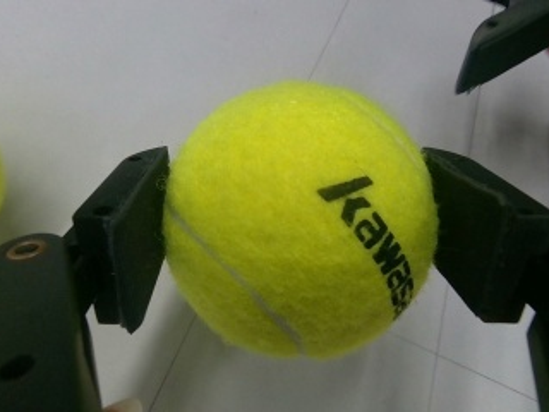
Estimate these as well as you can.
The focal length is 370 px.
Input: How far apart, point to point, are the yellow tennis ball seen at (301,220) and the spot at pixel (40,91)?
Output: ~6.1 inches
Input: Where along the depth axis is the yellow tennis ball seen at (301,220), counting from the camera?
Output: ~2.3 inches
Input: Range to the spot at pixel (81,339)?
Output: ~2.2 inches
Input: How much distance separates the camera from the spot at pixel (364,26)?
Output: ~9.0 inches
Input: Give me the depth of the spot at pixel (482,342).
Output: ~6.1 inches
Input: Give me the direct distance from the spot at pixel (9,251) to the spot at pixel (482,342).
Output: ~6.6 inches
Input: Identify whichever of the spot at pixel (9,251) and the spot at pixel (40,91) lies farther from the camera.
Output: the spot at pixel (40,91)
